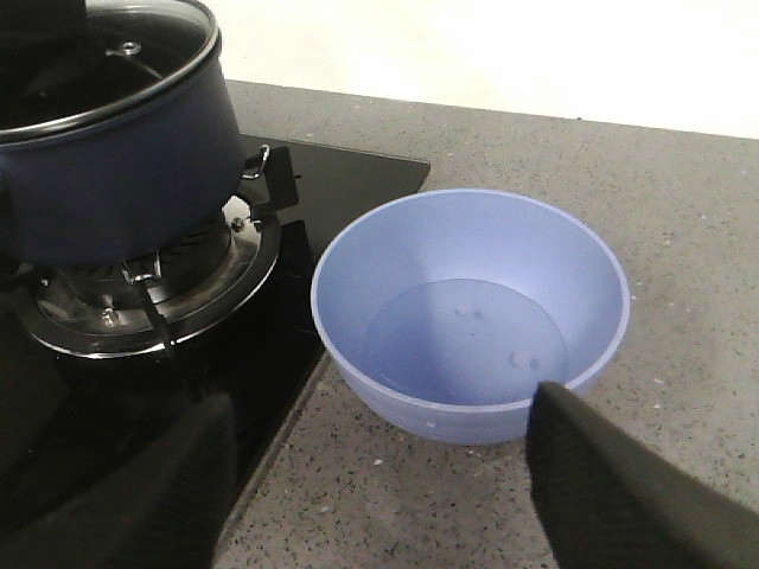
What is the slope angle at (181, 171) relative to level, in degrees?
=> around 88°
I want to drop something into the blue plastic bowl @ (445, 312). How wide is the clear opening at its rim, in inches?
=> around 5.6 inches
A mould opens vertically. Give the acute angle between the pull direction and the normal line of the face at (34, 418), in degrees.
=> around 1°
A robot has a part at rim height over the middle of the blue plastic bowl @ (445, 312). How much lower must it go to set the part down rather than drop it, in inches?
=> around 2.4 inches
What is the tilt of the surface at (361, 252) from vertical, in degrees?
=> around 20°
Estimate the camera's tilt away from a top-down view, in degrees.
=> around 45°
